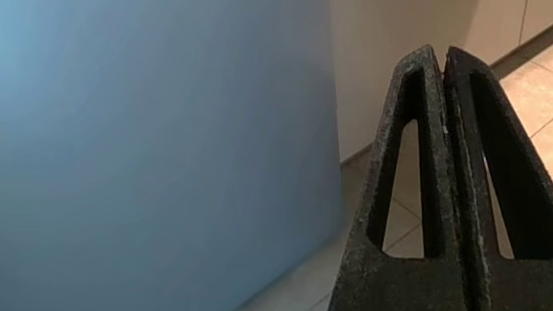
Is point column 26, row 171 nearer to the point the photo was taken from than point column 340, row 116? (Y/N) Y
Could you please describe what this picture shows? A dark gripper with two slotted fingers is on the right, beside a large, smooth blue-grey surface, with a tiled floor and a pale wall or panel behind.
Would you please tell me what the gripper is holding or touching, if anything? It doesn't appear to be holding or touching anything.
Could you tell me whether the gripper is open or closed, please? The gripper looks closed, with its fingertips together or nearly so.
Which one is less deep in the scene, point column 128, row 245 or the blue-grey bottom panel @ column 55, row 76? the blue-grey bottom panel @ column 55, row 76
